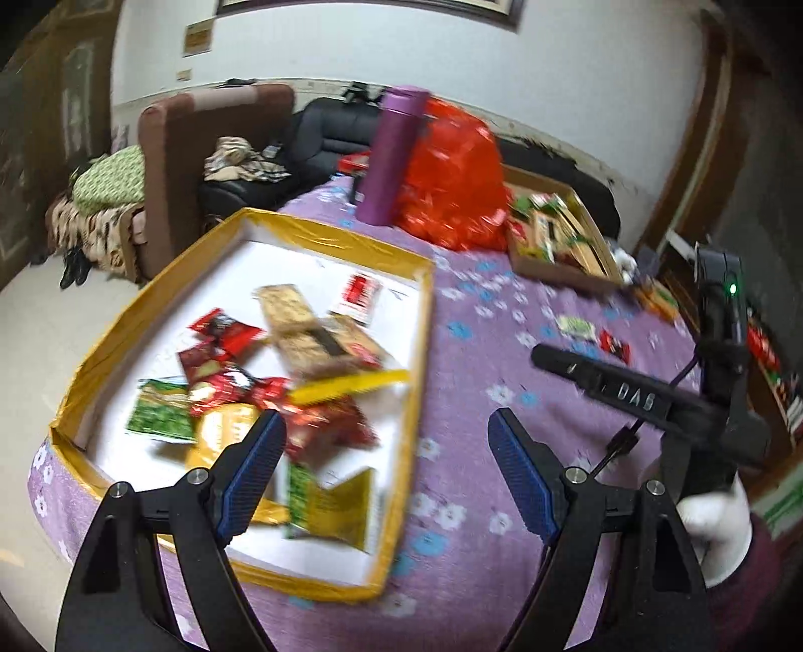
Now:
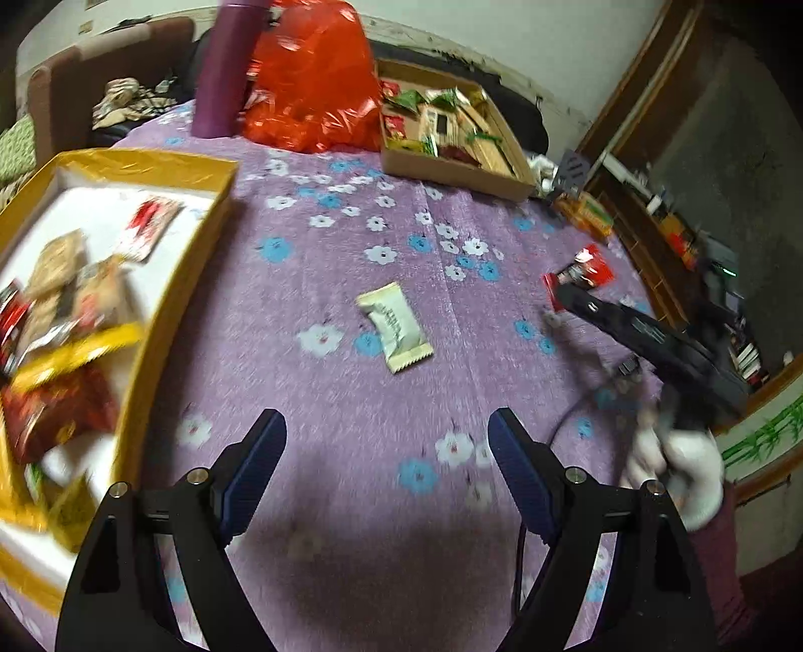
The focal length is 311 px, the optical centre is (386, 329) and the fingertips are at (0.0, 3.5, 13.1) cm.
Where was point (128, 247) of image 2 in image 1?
[348, 310]
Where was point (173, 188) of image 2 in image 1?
[367, 268]
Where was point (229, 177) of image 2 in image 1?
[426, 271]
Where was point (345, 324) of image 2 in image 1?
[514, 386]
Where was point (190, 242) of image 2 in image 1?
[421, 318]
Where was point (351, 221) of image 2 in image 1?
[502, 313]
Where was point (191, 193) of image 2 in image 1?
[383, 275]
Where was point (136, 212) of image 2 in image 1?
[349, 283]
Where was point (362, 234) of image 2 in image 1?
[511, 324]
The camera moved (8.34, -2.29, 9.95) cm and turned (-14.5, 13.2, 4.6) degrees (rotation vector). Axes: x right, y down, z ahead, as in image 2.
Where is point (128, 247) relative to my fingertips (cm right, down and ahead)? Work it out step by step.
In image 1: (348, 310)
Lens distortion: too large to triangulate
Depth ≈ 16.5 cm
Right of the camera ≈ -19.3 cm
Down from the camera ≈ -6.1 cm
Offset = (right, down, depth) − fingertips = (-19.3, -6.1, 16.5) − (0.0, 3.5, 13.1) = (-19.3, -9.6, 3.4) cm
Would closing now pinch that exact spot? no
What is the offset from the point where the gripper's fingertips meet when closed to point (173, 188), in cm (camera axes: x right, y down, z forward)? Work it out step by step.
In image 1: (367, 268)
Lens distortion: too large to triangulate
Depth ≈ 20.5 cm
Right of the camera ≈ -18.8 cm
Down from the camera ≈ -12.4 cm
Offset = (right, down, depth) − fingertips = (-18.8, -12.4, 20.5) − (0.0, 3.5, 13.1) = (-18.8, -15.9, 7.4) cm
Would closing now pinch that exact spot? no
